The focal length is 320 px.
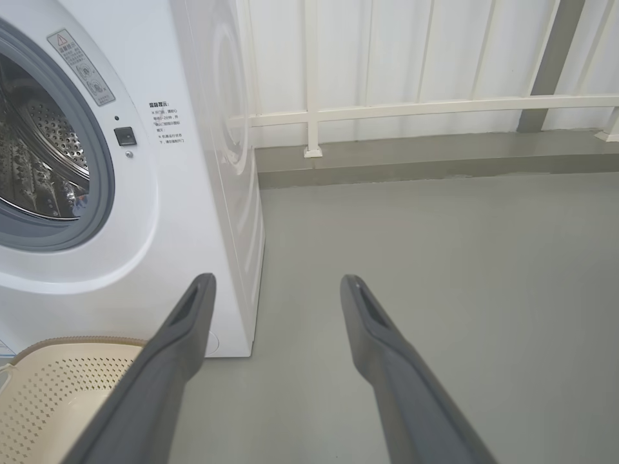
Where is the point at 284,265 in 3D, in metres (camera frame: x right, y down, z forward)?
(-0.072, 0.094, 0.881)

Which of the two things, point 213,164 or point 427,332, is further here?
point 427,332

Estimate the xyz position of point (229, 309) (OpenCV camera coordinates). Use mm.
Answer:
(-138, 134, 528)

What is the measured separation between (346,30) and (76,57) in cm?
105.3

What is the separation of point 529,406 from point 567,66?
1278mm

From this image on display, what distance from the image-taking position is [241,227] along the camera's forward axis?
574mm

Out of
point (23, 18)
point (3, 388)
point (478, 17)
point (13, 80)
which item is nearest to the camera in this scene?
point (23, 18)

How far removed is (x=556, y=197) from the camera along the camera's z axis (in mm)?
1127

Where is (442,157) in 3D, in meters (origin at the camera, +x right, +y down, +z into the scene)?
(0.481, -0.273, 1.266)

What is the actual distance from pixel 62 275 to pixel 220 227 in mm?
314

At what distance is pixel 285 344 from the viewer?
2.176 feet

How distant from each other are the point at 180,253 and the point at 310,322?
36.9cm

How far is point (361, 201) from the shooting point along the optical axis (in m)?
1.153

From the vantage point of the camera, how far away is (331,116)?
4.192 feet

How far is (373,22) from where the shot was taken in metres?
1.137

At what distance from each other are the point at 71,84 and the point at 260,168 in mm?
914

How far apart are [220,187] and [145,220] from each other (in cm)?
12.2

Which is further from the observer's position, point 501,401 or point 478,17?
point 478,17

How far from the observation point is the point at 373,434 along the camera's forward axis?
1.695ft

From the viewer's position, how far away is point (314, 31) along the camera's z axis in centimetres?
112.1

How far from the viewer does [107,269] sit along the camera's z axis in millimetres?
484

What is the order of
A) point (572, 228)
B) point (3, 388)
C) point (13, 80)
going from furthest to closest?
point (572, 228) > point (13, 80) > point (3, 388)

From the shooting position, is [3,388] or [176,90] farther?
[3,388]
